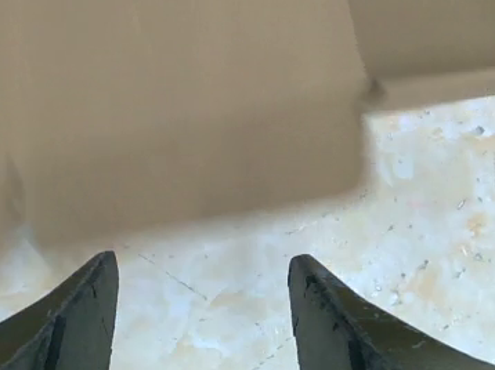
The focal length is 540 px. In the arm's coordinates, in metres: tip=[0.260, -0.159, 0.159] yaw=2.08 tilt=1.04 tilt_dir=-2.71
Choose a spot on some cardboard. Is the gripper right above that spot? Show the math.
Cardboard: pixel (120, 53)
Spot straight below the gripper: (178, 280)
Error right in the picture ≈ -0.034 m
Error up in the picture ≈ 0.128 m
Picture right, in the arm's axes = (cos(yaw), sin(yaw)) = (cos(2.08), sin(2.08)) = (-0.487, 0.873)
Picture up, in the arm's axes = (-sin(yaw), cos(yaw)) = (-0.873, -0.487)
Move = error right × picture right + error up × picture up = -0.034 × (-0.487, 0.873) + 0.128 × (-0.873, -0.487) = (-0.095, -0.092) m
New position = tip + move = (0.260, -0.159) + (-0.095, -0.092) = (0.165, -0.251) m
Length of the move = √((-0.095)² + (-0.092)²) = 0.132 m
Lined up (within 0.02 m)? 0.132 ≥ 0.02, so no
